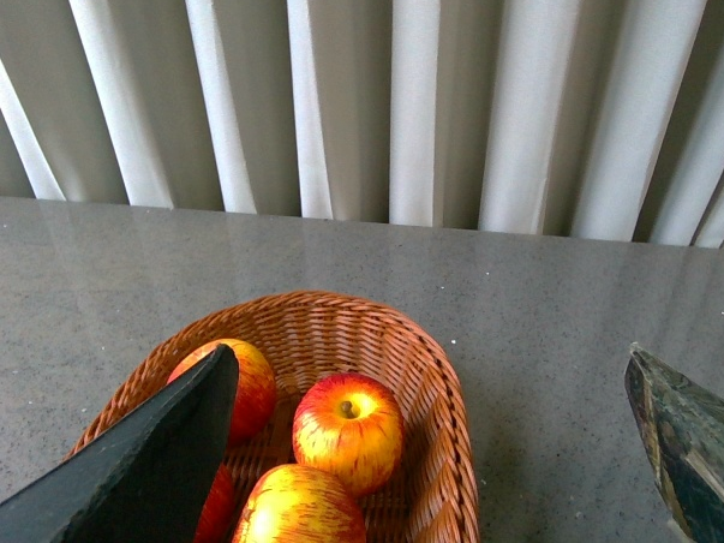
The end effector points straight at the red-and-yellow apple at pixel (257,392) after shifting 0.094 metres to the left and 0.170 metres down.
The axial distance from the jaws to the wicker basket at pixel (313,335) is 0.253 metres.
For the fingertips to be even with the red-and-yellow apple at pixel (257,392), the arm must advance 0.159 metres.
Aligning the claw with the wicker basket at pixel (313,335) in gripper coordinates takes 0.069 metres to the left and 0.196 metres down.
